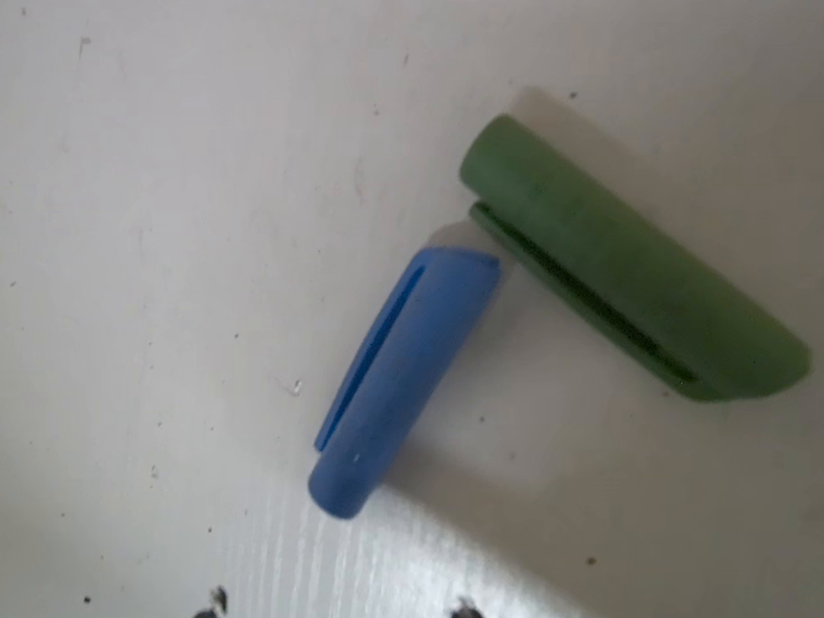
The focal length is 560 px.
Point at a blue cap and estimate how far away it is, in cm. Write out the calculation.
Position in the image: (397, 375)
Endpoints: (315, 503), (470, 249)
Span in pixels = √((470 - 315)² + (503 - 249)²) = 298 px
Real span ≈ 5.8 cm
Distance from the camera = focal length · real span / span in pixels = 560 · 5.8 / 298 = 10.9 cm
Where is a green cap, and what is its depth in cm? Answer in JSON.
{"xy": [633, 261], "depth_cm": 8.7}
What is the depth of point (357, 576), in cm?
12.7
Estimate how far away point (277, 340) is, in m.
0.131
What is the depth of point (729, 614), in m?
0.094
